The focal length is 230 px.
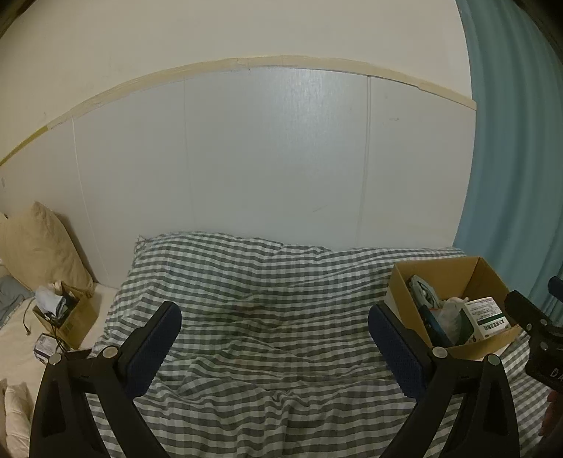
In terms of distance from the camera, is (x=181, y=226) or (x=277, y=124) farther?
(x=181, y=226)

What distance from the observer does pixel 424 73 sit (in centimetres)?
34.4

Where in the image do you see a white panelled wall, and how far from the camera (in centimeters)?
(276,153), 44.1 centimeters

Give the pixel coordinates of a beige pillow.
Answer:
[40, 245]

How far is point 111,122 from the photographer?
398mm

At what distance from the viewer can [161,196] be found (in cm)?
47.9

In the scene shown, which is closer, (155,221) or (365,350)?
(365,350)

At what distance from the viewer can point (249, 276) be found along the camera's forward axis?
0.436m

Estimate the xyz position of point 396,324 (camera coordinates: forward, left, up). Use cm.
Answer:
(8.4, -5.0, -4.1)

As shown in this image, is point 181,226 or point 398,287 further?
point 181,226

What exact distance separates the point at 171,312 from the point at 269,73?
1.460 ft

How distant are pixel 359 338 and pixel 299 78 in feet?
1.594

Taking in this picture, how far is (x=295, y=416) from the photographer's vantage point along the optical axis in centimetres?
18.7

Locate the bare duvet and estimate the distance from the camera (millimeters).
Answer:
(268, 319), 388 millimeters

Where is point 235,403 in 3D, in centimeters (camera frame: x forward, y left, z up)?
(21.0, 5.4, -20.8)

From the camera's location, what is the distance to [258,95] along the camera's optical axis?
39.2 centimetres

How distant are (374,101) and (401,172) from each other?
0.166m

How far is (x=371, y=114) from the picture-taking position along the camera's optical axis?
1.309ft

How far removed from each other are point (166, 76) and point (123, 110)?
5.31 inches

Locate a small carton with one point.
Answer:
[43, 347]

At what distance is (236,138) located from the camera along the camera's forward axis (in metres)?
0.429
